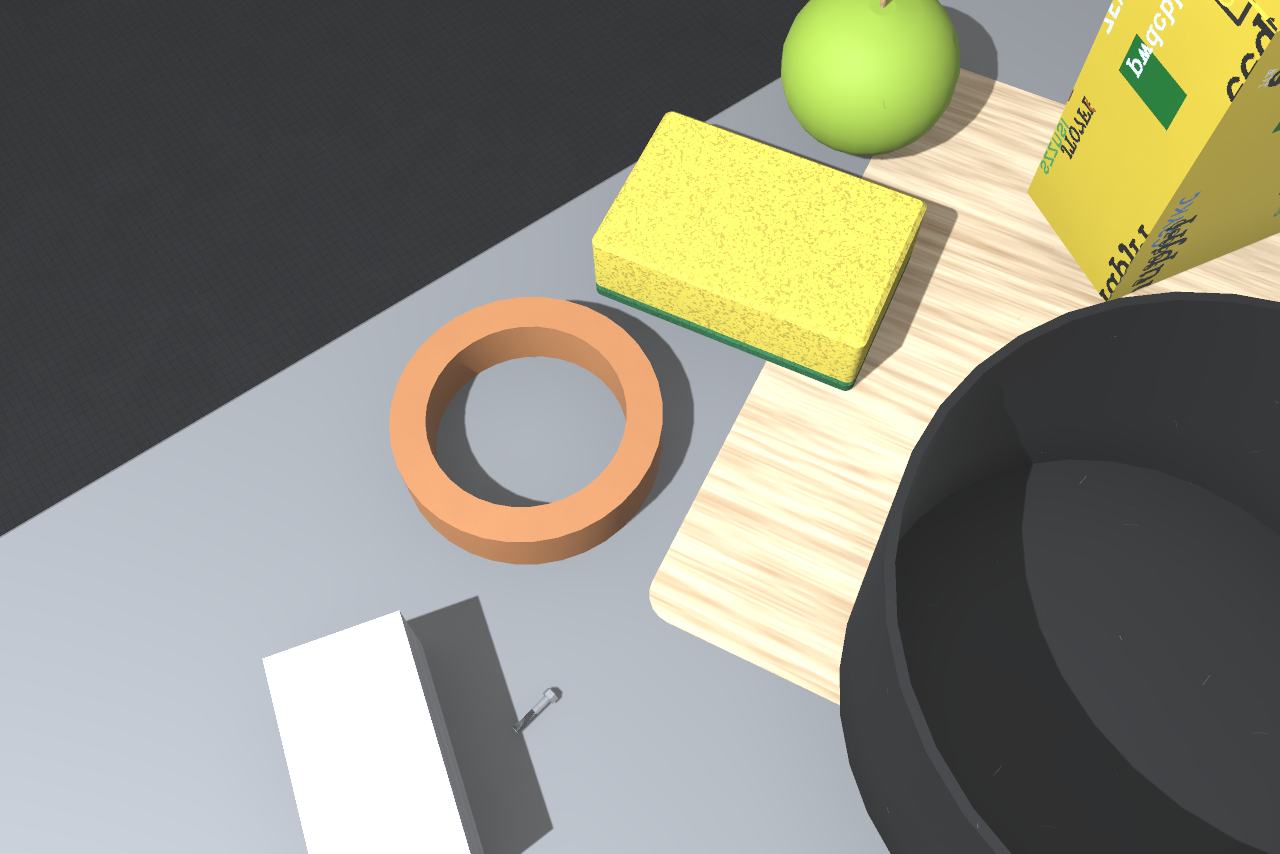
Depth-wise, of the spot at pixel x=621, y=155 and the sponge at x=757, y=248, the nearer is the sponge at x=757, y=248.
The camera is separated from the bolt at x=536, y=709 by 0.426m.
In the comparison between the spot at pixel x=590, y=47 and the spot at pixel x=210, y=540, the closer to the camera is the spot at pixel x=210, y=540.
From the viewpoint of this photo, the spot at pixel x=234, y=350 is 1.482m away.
The spot at pixel x=934, y=266 has a depth from the camera of 0.507m.
The spot at pixel x=1227, y=603 is at a depth of 0.437m.
As the crow flies, the bolt at x=536, y=709 to the sponge at x=757, y=248 is 0.193m.
